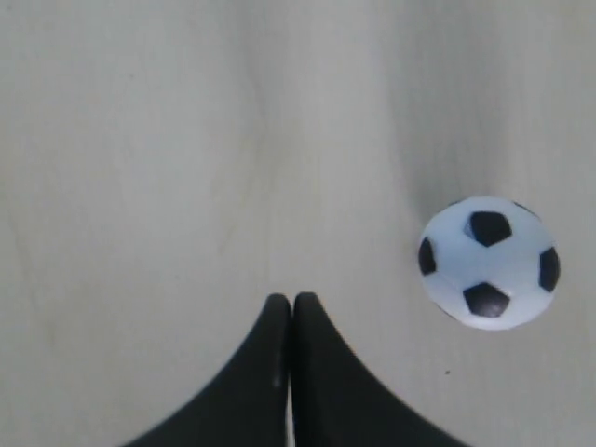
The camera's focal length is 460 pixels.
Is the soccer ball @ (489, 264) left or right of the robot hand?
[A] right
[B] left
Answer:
A
